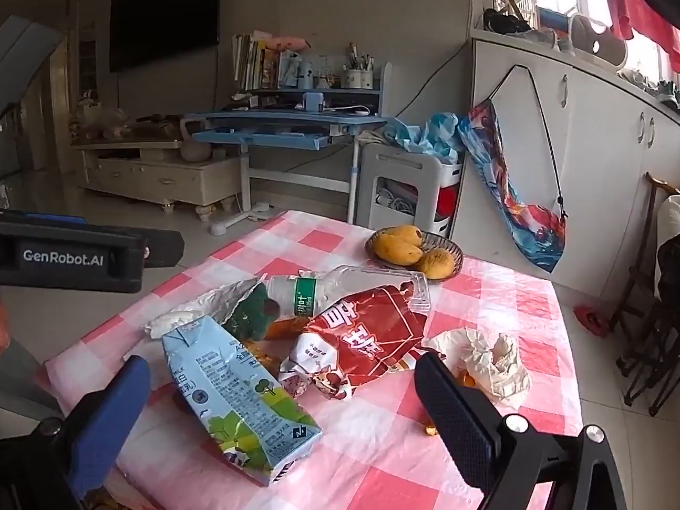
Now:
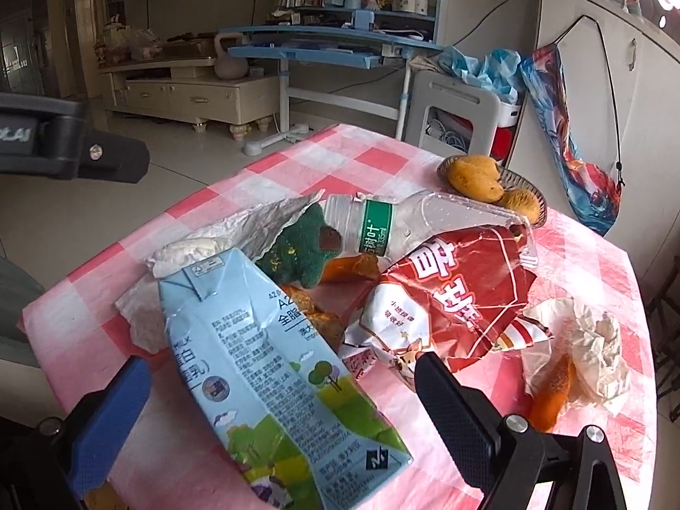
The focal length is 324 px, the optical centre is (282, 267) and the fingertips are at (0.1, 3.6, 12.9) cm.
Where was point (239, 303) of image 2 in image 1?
[212, 348]
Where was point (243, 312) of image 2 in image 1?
[214, 353]
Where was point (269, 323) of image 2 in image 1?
[230, 359]
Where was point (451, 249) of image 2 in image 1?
[351, 306]
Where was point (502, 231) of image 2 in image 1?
[392, 289]
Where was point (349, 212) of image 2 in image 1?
[286, 287]
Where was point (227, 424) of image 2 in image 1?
[208, 416]
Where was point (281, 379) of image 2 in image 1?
[239, 391]
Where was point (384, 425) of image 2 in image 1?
[303, 414]
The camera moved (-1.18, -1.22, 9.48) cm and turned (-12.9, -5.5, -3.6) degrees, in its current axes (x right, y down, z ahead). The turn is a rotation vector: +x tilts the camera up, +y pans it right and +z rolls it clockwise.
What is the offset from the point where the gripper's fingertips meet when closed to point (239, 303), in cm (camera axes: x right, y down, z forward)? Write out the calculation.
Match in image 1: (212, 348)
Lens distortion: too large to triangulate
Estimated depth ≈ 13.9 cm
Right of the camera = (x - centre x) × depth / focal length = (239 - 282) × 13.9 / 324 = -1.8 cm
Down from the camera = (y - centre y) × depth / focal length = (303 - 267) × 13.9 / 324 = 1.5 cm
From the fingertips = (right, down, depth) - fingertips = (-1.8, 1.5, 13.9) - (0.1, 3.6, 12.9) = (-1.9, -2.1, 1.0) cm
Between the fingers? maybe
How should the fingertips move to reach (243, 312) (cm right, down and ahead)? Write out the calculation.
Match in image 1: (214, 353)
Lens distortion: too large to triangulate
Estimated depth ≈ 13.8 cm
Right of the camera = (x - centre x) × depth / focal length = (243 - 282) × 13.8 / 324 = -1.7 cm
Down from the camera = (y - centre y) × depth / focal length = (312 - 267) × 13.8 / 324 = 1.9 cm
From the fingertips = (right, down, depth) - fingertips = (-1.7, 1.9, 13.8) - (0.1, 3.6, 12.9) = (-1.8, -1.7, 0.9) cm
Between the fingers? maybe
